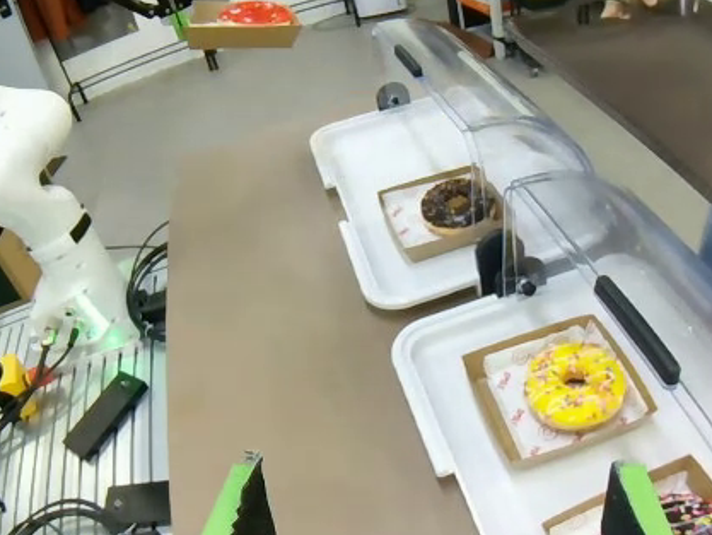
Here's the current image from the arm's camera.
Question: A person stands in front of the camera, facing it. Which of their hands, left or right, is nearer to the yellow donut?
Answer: left

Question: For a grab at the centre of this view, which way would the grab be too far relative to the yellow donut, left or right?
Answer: left

